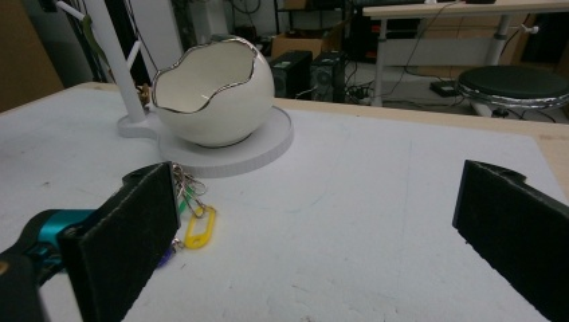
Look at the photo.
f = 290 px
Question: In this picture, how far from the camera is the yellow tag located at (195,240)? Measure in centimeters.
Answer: It's roughly 23.4 cm from the lens.

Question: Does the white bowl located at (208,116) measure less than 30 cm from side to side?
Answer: yes

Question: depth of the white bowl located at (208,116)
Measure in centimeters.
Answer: It's 27.9 cm away.

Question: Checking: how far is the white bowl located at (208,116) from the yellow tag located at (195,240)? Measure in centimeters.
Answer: Looks like 11.6 cm.

